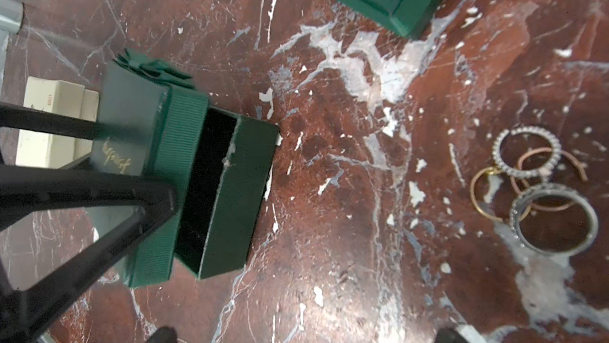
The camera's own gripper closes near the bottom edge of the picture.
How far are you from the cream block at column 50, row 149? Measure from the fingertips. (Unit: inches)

11.8 in.

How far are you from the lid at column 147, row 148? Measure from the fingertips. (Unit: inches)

3.6 in.

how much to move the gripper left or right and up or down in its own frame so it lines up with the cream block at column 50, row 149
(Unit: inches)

8.9 in to the left, 1.3 in down.

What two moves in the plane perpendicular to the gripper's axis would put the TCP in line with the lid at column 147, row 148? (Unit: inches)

2.5 in to the left, 1.3 in up.

